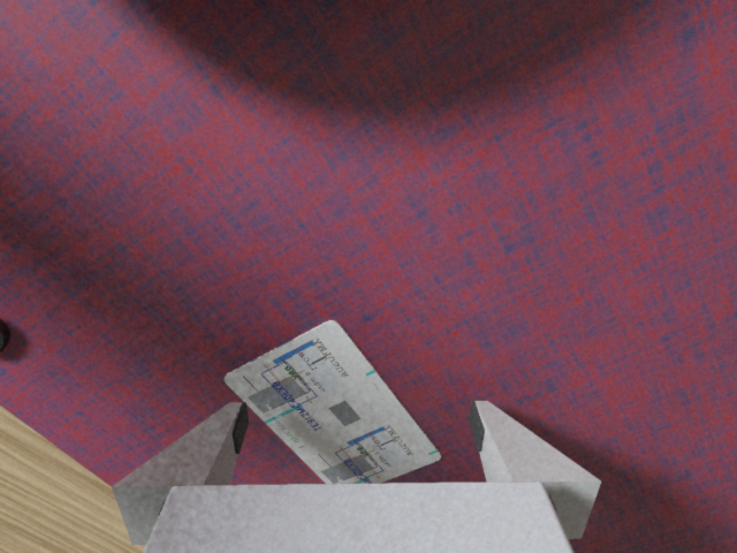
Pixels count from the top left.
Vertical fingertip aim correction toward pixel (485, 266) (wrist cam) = Up.
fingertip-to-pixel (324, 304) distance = 2 in.
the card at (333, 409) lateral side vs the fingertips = Left.
